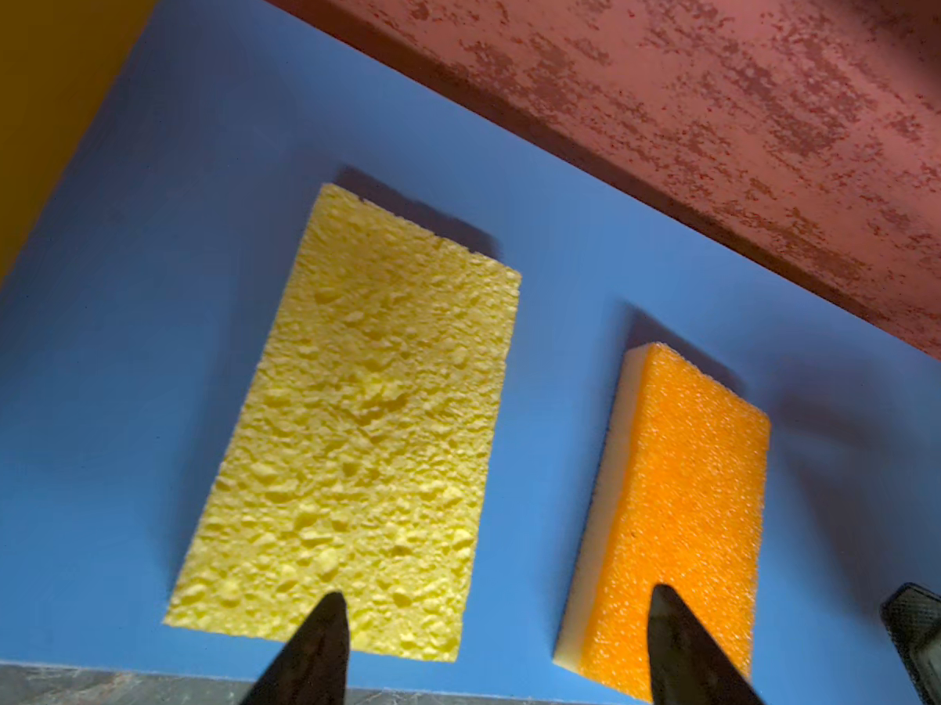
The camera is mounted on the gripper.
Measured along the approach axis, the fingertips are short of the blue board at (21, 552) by 2.7 centimetres.
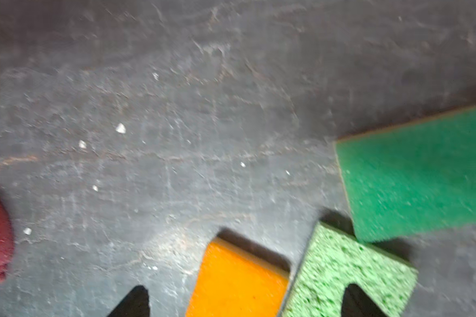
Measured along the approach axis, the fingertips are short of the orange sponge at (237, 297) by 8.3 centimetres.
